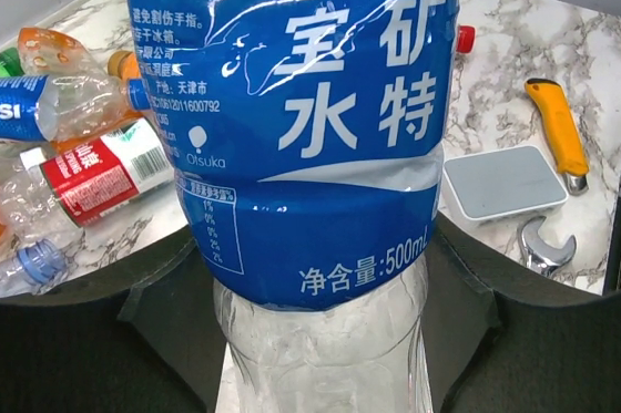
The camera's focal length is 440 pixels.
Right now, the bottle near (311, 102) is 84 millimeters from the gripper tips.
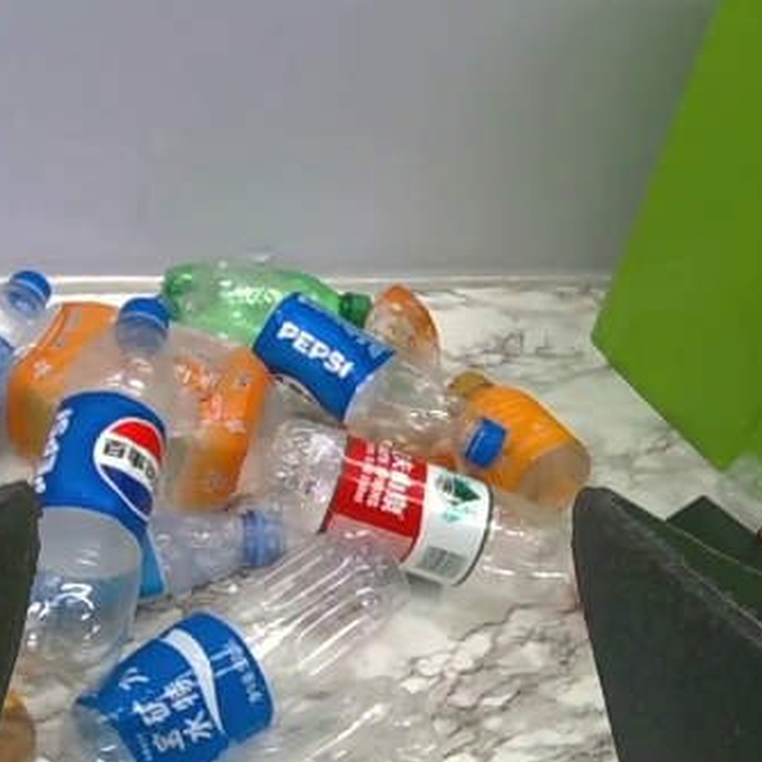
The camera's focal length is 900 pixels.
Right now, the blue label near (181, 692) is 265 millimeters from the gripper tips.
